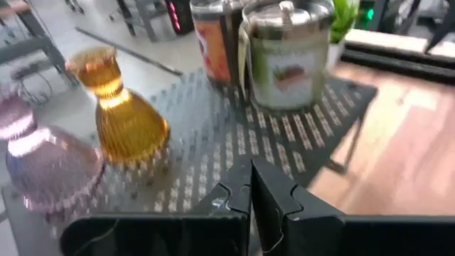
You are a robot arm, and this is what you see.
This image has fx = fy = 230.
The amber ribbed candle stick holder seen at (131, 126) has a depth from the camera of 21.5 cm.
In real life, the orange label seen at (209, 33) is about 6.2 cm long.
Measured from the camera, the orange label seen at (209, 33) is 23.3 cm away.
